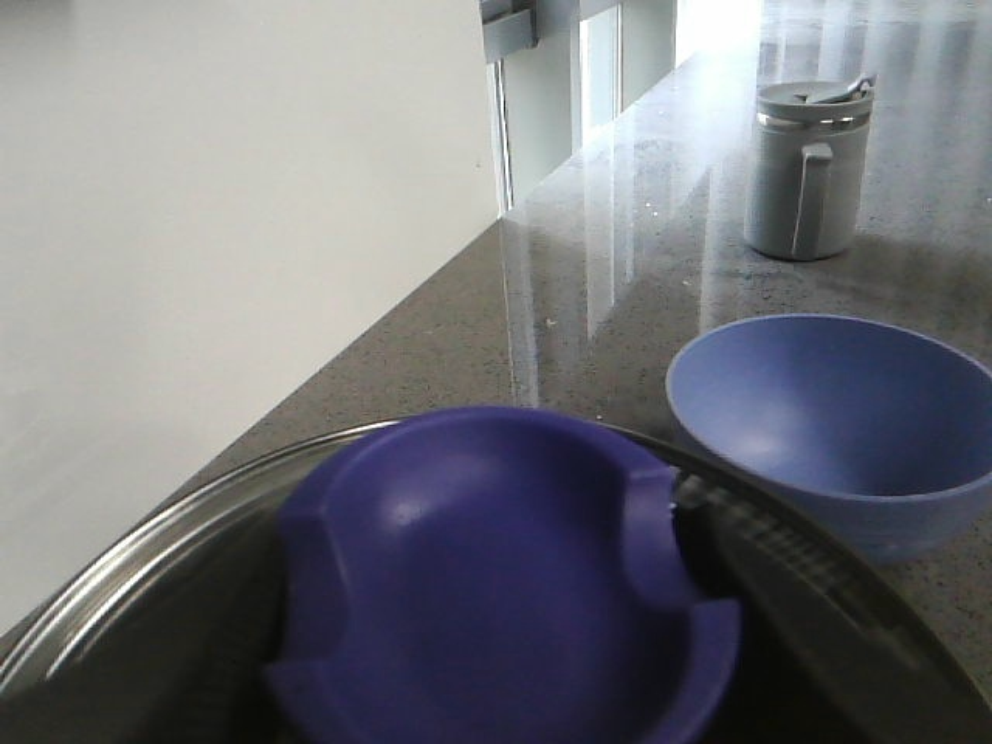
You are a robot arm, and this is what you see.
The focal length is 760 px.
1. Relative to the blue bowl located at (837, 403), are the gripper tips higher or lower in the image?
lower
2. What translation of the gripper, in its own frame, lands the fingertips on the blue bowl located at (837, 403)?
right by 19.3 centimeters / down by 11.0 centimeters / forward by 28.8 centimeters
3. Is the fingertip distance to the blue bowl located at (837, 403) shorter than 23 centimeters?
no
